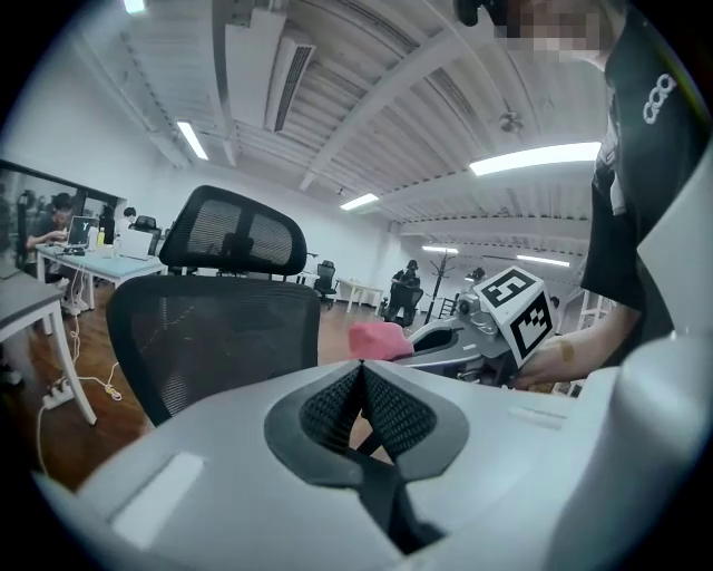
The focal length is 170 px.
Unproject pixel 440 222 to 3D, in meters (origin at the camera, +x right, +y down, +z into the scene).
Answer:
(1.994, -1.477, 3.692)

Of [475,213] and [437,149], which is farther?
[475,213]

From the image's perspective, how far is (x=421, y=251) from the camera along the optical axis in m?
4.493

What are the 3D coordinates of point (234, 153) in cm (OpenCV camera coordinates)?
(-224.6, -238.3, 220.2)

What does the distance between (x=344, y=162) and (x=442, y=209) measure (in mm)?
2203

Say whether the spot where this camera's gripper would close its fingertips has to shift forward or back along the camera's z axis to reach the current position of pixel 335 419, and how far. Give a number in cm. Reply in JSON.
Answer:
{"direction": "back", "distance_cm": 3.2}

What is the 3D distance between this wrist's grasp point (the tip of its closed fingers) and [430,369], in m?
0.084

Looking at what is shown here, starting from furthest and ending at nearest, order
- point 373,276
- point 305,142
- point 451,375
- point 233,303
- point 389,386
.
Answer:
point 373,276
point 305,142
point 233,303
point 451,375
point 389,386

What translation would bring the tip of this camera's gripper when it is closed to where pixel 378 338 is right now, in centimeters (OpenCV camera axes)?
(1.6, 1.0, 7.8)

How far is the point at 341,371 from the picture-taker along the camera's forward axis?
3.67 inches

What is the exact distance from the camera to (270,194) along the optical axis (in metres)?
3.091

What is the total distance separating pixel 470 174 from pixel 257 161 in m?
3.894

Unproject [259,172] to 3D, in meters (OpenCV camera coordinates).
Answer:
(-2.058, -2.330, 2.849)

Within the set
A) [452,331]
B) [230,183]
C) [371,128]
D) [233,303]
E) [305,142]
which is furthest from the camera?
[230,183]

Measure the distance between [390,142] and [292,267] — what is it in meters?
2.363

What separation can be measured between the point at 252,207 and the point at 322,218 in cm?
374.7

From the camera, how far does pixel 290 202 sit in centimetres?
333.0

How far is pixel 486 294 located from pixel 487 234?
12.714 ft

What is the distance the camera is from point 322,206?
366.5 centimetres

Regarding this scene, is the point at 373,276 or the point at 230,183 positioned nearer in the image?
the point at 230,183

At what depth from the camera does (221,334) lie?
250mm

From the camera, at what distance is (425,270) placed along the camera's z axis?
4.470 meters

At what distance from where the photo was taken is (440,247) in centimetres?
430.2

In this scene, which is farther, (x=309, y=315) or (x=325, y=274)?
(x=325, y=274)

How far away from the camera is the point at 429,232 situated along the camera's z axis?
393.7 cm

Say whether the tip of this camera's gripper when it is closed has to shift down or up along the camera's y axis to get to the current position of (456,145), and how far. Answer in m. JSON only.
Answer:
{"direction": "up", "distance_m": 1.693}

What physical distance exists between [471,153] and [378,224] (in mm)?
2912
